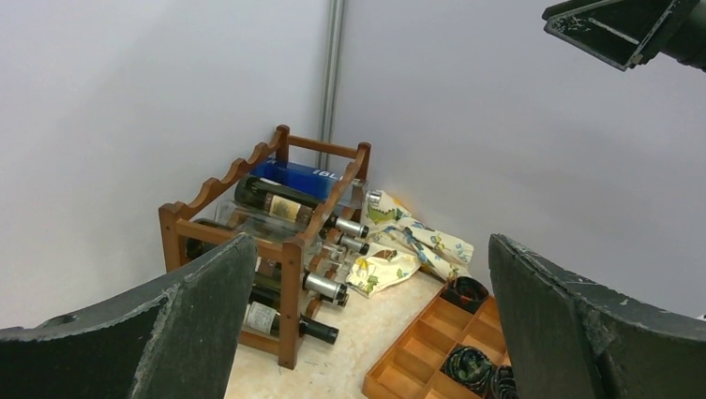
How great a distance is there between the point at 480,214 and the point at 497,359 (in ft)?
1.055

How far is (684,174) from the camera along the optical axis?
2.196 ft

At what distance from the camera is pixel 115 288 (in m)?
0.802

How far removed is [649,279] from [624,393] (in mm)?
875

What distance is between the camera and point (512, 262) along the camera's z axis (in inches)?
4.73

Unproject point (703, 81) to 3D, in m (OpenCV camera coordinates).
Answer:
(0.565, -0.191, 0.618)

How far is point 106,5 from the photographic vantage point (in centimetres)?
60.2

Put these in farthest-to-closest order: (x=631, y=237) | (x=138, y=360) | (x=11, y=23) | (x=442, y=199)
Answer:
(x=442, y=199), (x=631, y=237), (x=11, y=23), (x=138, y=360)

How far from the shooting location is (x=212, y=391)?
0.112m

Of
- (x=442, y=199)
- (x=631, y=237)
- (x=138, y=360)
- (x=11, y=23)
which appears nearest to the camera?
(x=138, y=360)

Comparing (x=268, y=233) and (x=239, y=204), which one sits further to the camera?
(x=239, y=204)

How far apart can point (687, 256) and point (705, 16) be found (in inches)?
21.61

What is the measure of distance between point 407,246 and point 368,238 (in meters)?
0.108

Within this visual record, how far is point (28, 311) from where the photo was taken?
687 millimetres

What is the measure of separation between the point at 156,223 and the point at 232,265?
0.782 meters

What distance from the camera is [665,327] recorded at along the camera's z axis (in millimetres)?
64

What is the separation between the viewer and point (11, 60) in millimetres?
544

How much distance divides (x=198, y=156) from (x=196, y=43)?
8.78 inches

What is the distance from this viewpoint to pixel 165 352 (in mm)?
87

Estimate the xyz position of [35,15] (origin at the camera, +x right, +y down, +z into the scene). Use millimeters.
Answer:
(-420, -244, 543)

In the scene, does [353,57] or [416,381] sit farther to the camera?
[353,57]

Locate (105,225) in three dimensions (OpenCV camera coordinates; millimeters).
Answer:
(-440, 46, 736)

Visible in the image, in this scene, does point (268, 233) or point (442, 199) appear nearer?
point (268, 233)
